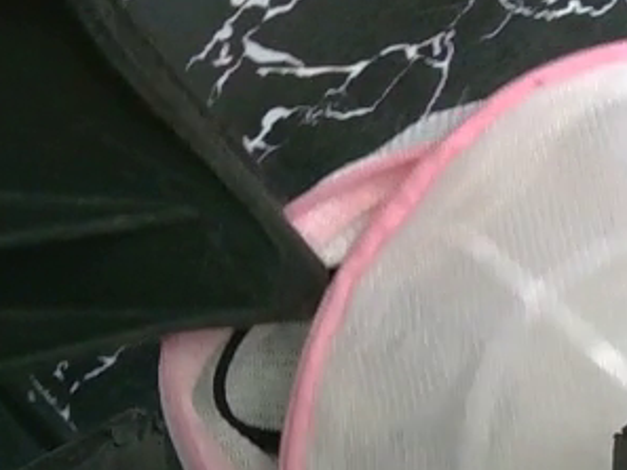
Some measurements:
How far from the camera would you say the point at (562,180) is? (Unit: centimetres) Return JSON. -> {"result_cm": 16.7}
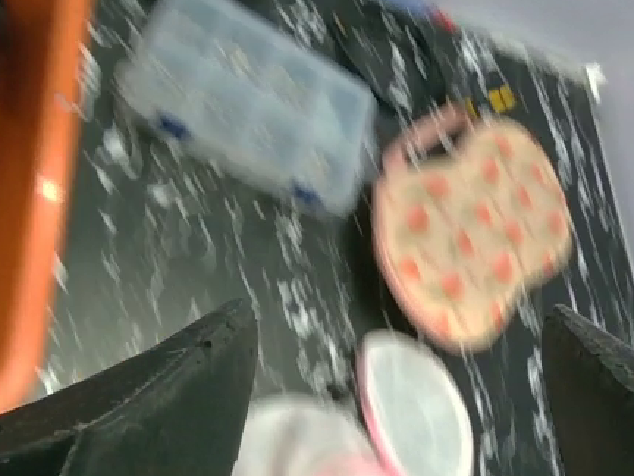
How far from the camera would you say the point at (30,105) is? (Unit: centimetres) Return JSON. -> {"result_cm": 40.5}
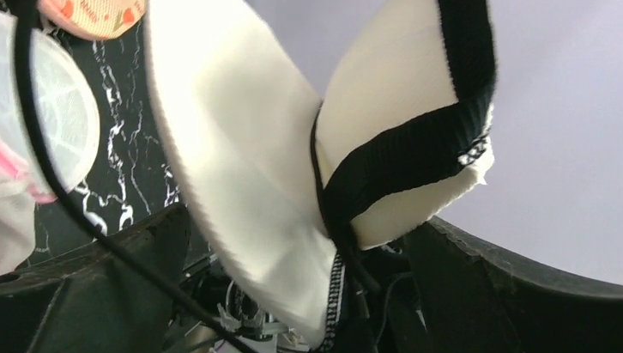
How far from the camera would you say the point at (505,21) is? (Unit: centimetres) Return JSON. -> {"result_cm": 60.7}
